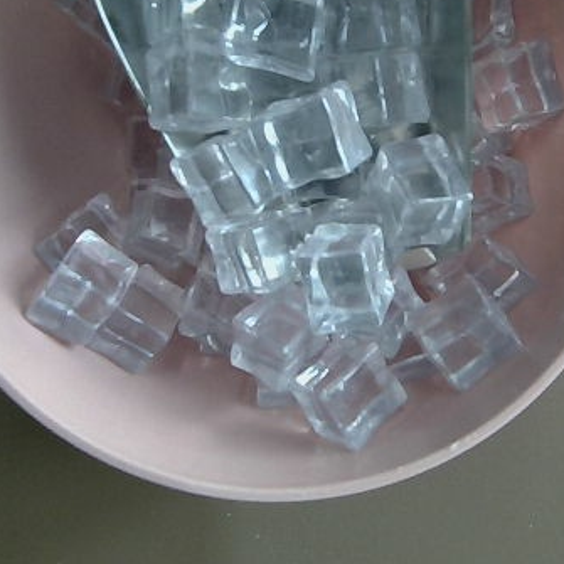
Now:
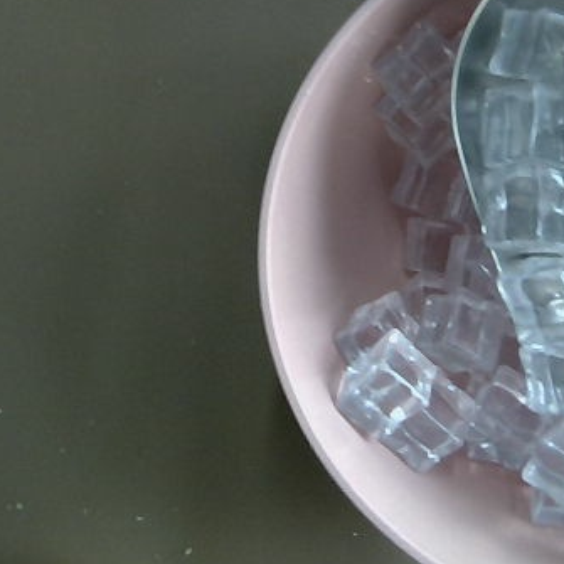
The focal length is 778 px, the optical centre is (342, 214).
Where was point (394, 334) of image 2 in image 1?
[85, 235]
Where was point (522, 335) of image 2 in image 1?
[206, 218]
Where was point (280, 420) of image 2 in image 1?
hidden
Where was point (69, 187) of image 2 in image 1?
out of view
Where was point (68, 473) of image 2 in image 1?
out of view
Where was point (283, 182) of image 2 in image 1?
out of view
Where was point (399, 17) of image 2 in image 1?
out of view
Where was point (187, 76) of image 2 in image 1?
out of view
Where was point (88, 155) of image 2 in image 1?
out of view
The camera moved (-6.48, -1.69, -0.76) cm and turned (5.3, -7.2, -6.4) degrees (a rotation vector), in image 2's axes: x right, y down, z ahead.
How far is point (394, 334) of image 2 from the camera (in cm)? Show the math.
In image 1: (85, 235)
Lens distortion: small
With the camera's turn undone = (85, 235) rotated by (-5.3, 7.2, 6.4) degrees = (184, 283)
Shift in x = 184 - 394 = -210 px
Pixels from centre = 184 - 342 = -158 px
Depth = (focal length * move right - pixels from centre * move ahead) / shift = (778 * (-6.48) - (-158) * (-0.76)) / (-210) = (-5041.44 - 120.08) / (-210) = -5161.52 / (-210) = 24.6 cm
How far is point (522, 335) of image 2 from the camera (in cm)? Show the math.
In image 1: (206, 218)
Lens distortion: small
With the camera's turn undone = (206, 218) rotated by (-5.3, 7.2, 6.4) degrees = (301, 280)
Shift in x = 301 - 522 = -221 px
Pixels from centre = 301 - 342 = -41 px
Depth = (focal length * move right - pixels from centre * move ahead) / shift = (778 * (-6.48) - (-41) * (-0.76)) / (-221) = (-5041.44 - 31.16) / (-221) = -5072.6 / (-221) = 23.0 cm
